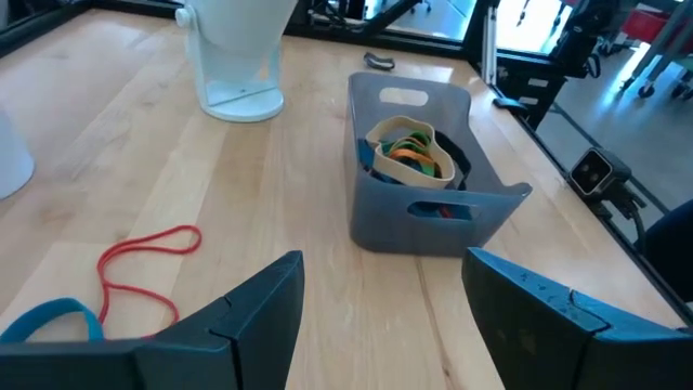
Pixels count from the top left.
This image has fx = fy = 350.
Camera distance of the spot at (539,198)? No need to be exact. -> ~41 centimetres
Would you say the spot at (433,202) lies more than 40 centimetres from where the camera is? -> No
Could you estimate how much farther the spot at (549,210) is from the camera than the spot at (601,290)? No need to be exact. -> ~8 centimetres
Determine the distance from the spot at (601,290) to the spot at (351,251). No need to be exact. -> ~23 centimetres
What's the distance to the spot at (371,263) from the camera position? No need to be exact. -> ~30 centimetres
